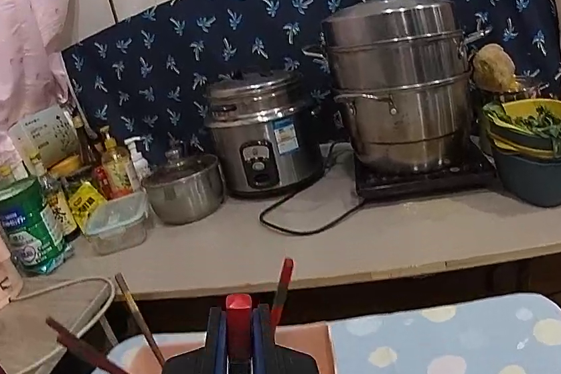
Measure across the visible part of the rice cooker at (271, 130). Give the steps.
Actual size ≈ 22.2 cm
Opposite edges: (213, 141), (312, 124)
Size in pixels = √((312 - 213)² + (141 - 124)²) = 100 px
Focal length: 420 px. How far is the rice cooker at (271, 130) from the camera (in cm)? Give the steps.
Distance from the camera = focal length × actual size / size in pixels = 420 × 22.2 / 100 = 93.2 cm
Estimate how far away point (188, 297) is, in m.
0.70
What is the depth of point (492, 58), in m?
0.70
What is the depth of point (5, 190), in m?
0.85
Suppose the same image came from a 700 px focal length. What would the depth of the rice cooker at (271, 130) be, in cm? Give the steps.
Distance from the camera = focal length × actual size / size in pixels = 700 × 22.2 / 100 = 155.4 cm
